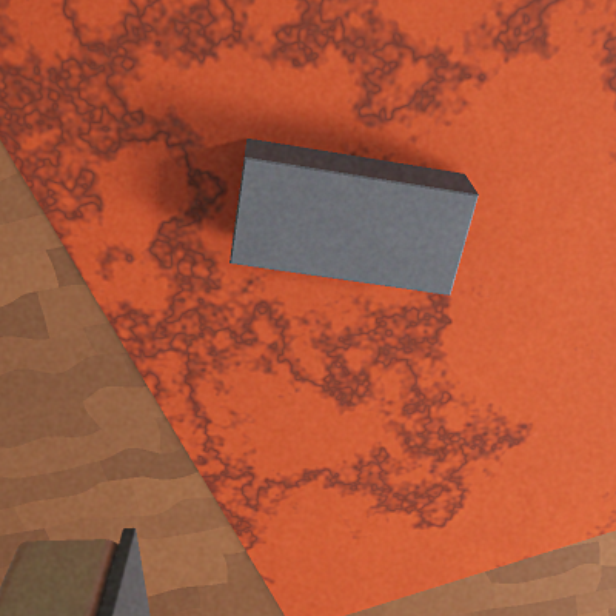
how far away is the block located at (351, 217) from the point at (233, 39)
Answer in m.
=> 0.067m
So is the block located at (351, 217) further from the camera than 0.1m, would you say? (yes/no)
=> yes
How far from the point at (184, 87) is the point at (322, 227)? Answer in m.
=> 0.063m
